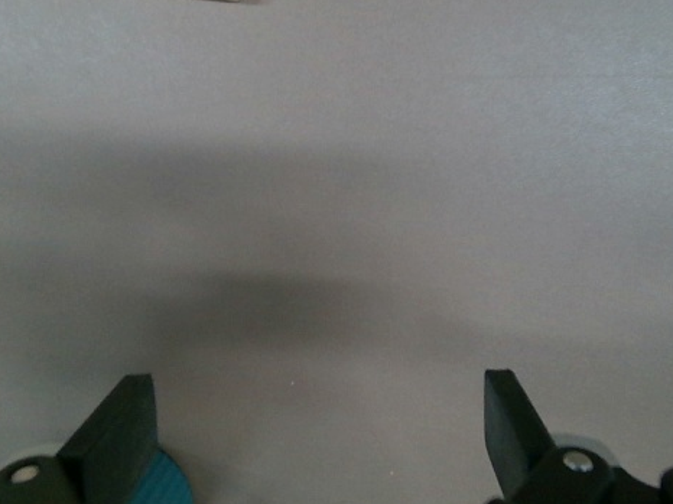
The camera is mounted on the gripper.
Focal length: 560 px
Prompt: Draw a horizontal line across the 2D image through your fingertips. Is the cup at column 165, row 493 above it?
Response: no

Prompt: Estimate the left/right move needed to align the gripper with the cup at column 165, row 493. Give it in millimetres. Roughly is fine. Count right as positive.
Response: -83

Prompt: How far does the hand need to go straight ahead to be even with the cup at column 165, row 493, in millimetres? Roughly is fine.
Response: 98

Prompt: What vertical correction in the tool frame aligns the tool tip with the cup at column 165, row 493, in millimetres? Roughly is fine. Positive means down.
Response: 107

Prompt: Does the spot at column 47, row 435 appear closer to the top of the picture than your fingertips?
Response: no

